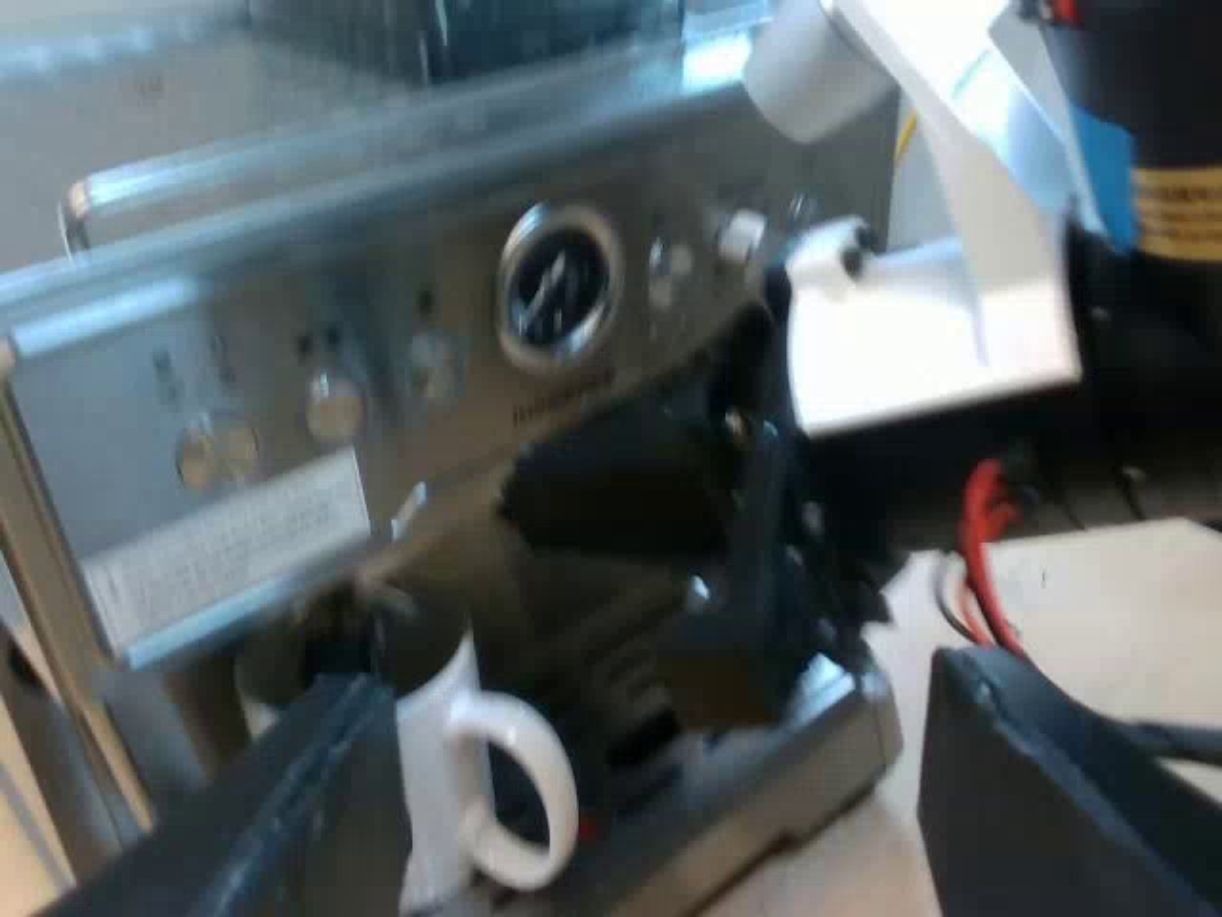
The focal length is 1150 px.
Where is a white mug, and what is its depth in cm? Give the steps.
Position in the image: (447, 721)
Edge pixels: (461, 620), (491, 875)
Apparent size = √((491 - 461)² + (875 - 620)²) = 257 px
Physical size ≈ 9.3 cm
Depth = focal length × physical size / apparent size = 1150 × 9.3 / 257 = 41.6 cm
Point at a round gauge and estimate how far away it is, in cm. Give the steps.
Position in the image: (562, 262)
Edge pixels: (556, 368), (564, 208)
Apparent size = √((564 - 556)² + (368 - 208)²) = 160 px
Physical size ≈ 4.5 cm
Depth = focal length × physical size / apparent size = 1150 × 4.5 / 160 = 32.3 cm
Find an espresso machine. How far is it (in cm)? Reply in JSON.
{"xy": [430, 335], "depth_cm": 29.8}
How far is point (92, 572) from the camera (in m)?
0.258
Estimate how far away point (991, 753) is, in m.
0.100
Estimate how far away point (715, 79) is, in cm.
33.6
